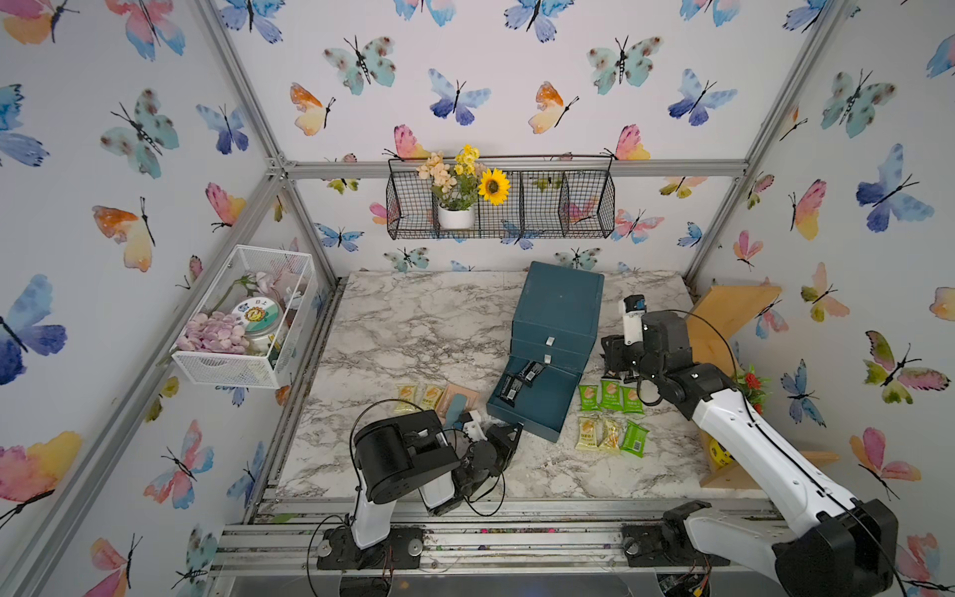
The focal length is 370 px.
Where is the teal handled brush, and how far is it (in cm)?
(457, 407), 93.4 cm
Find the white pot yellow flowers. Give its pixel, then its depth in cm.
(460, 180), 86.9 cm
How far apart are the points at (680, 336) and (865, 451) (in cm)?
43.6
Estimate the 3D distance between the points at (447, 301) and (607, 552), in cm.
76.1
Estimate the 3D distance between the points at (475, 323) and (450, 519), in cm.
51.9
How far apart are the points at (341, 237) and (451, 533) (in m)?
0.866
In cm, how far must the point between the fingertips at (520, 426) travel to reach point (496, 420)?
6.8
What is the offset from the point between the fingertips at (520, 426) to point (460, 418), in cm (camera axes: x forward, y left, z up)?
-2.4, 14.0, 2.5
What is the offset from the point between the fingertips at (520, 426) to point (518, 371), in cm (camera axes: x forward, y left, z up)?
9.5, -0.2, 11.5
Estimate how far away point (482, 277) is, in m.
1.239
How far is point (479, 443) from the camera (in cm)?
71.2
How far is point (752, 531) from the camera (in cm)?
52.5
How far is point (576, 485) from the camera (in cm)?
83.5
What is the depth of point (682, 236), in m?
1.146
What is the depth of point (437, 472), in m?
0.510
